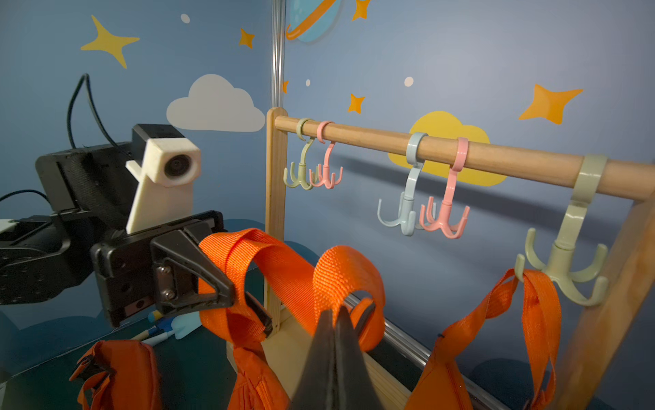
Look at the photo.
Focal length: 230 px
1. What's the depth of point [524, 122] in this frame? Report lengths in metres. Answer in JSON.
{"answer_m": 0.415}
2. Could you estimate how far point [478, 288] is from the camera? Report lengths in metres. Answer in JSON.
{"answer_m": 0.507}
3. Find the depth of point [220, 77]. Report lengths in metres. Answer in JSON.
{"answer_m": 0.731}
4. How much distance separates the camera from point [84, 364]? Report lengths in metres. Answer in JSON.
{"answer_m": 0.465}
